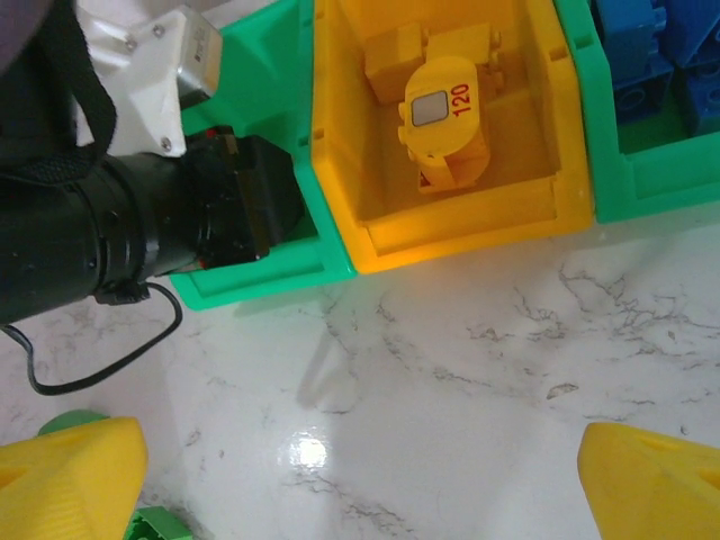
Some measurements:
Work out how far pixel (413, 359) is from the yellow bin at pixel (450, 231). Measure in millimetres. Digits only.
74

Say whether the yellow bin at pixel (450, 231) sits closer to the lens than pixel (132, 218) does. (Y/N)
N

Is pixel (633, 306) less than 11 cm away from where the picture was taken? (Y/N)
N

